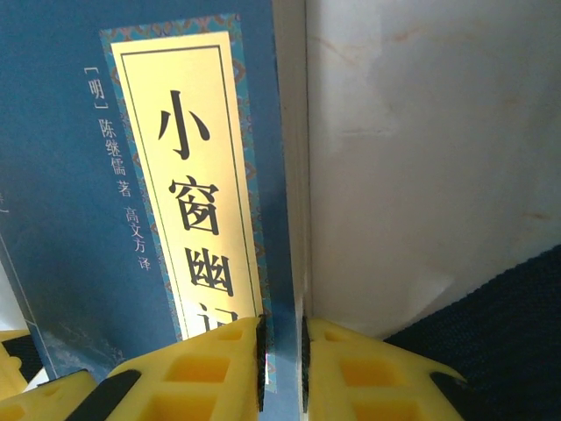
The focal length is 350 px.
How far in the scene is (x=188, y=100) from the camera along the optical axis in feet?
0.229

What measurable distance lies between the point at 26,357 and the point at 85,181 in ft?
0.375

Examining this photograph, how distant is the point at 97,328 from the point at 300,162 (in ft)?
0.341

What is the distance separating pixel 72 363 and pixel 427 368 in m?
0.151

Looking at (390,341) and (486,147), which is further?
(390,341)

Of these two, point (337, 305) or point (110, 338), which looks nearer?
point (337, 305)

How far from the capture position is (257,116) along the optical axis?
0.214ft

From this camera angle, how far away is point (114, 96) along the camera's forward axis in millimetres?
78

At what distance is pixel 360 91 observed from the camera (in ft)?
0.221

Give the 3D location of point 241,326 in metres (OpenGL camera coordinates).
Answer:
(-0.009, -0.028, -0.082)

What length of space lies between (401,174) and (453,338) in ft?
0.127

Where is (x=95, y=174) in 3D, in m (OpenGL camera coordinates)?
(-0.049, 0.010, -0.092)

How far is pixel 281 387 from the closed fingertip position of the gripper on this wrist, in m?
0.016

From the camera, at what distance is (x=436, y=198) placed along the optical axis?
0.070 meters

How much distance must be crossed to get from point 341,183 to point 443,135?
2.2cm

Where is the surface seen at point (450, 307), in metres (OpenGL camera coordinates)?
(0.039, -0.022, -0.078)

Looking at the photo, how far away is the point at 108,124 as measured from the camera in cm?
8.2

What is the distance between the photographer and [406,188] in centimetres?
7.1

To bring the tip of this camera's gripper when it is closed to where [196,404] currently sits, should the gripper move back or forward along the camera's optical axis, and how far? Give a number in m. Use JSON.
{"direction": "back", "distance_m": 0.036}

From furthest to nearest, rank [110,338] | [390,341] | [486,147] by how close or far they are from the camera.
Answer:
[110,338] > [390,341] > [486,147]

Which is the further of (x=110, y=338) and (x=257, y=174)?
(x=110, y=338)

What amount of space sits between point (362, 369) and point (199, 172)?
0.179 ft

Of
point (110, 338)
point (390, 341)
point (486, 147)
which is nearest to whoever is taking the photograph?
point (486, 147)

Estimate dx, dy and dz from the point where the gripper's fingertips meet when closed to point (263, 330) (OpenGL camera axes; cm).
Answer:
(-0.5, 0.3, 0.7)

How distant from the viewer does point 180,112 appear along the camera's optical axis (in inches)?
2.84

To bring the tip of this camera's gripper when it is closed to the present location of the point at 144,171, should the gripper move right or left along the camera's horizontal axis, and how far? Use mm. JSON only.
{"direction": "left", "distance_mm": 34}

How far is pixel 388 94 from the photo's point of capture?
66 mm
